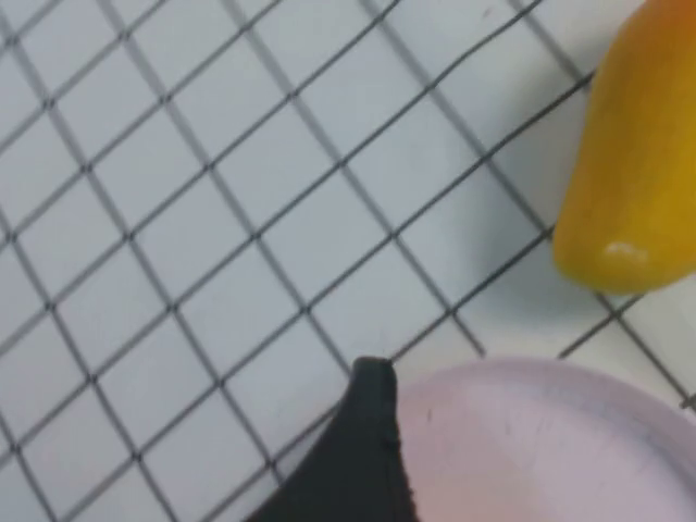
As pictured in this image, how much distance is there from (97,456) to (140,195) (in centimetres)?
12.2

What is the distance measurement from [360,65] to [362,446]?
0.799 feet

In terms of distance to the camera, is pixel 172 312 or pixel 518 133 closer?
pixel 518 133

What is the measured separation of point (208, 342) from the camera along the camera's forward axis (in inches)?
11.66

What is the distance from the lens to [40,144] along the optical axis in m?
0.329

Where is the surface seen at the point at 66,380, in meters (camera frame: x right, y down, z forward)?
(-0.130, 0.052, 0.310)

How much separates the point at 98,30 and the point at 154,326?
0.496 ft

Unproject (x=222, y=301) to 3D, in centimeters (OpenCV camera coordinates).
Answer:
(-5.5, 1.4, 29.7)

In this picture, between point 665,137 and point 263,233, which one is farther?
point 263,233

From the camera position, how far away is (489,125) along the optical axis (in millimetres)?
279

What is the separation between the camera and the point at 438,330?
0.894 ft

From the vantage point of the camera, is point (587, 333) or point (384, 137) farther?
point (384, 137)

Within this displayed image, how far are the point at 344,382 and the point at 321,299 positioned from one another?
0.121ft

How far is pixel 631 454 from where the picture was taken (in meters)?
0.248

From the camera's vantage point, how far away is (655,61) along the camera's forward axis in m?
0.205

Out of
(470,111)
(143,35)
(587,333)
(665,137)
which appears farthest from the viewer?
(143,35)

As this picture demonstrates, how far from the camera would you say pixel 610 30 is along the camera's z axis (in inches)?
10.75

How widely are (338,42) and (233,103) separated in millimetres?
56

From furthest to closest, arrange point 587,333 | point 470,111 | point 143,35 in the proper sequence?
point 143,35
point 470,111
point 587,333

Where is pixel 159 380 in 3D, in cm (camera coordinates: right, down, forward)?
(-8.4, 5.0, 29.9)

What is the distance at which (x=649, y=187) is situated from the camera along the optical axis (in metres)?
0.202

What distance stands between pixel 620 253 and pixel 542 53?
0.358ft

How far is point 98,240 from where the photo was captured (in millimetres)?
315
